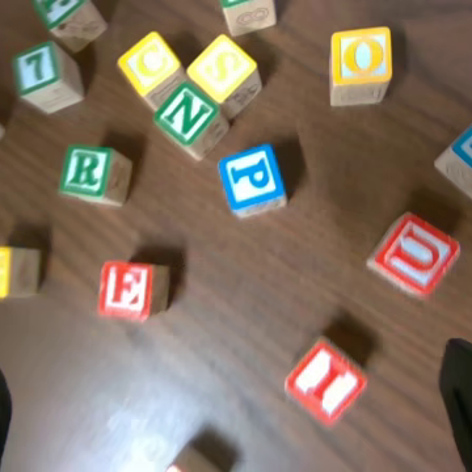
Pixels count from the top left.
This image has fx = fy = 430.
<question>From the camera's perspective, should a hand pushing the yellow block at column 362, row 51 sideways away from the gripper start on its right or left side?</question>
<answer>left</answer>
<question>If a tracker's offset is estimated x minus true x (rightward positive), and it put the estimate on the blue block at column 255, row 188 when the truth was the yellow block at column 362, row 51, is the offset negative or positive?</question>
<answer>negative</answer>
